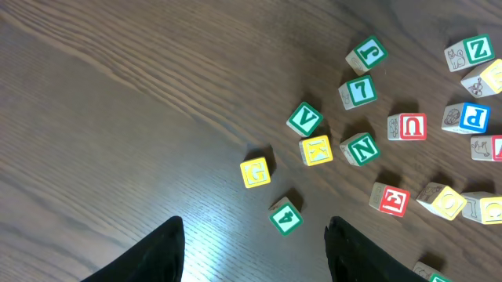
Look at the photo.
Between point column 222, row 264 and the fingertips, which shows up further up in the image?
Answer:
The fingertips.
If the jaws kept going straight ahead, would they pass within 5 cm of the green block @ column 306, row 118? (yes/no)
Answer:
No.
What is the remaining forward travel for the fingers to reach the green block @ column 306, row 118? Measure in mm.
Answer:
Approximately 205 mm.
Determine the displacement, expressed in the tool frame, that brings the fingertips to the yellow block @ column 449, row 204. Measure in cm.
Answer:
Right 22 cm, down 12 cm, forward 16 cm.
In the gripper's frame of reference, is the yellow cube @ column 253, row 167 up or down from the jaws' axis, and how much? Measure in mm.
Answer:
Down 85 mm.
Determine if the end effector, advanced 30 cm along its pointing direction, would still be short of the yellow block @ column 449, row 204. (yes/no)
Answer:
No.
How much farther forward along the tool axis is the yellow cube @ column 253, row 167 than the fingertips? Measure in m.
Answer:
Approximately 0.18 m.
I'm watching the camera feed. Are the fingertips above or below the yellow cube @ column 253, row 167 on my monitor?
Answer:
Below.
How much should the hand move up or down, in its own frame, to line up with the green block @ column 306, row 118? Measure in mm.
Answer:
Down 34 mm.
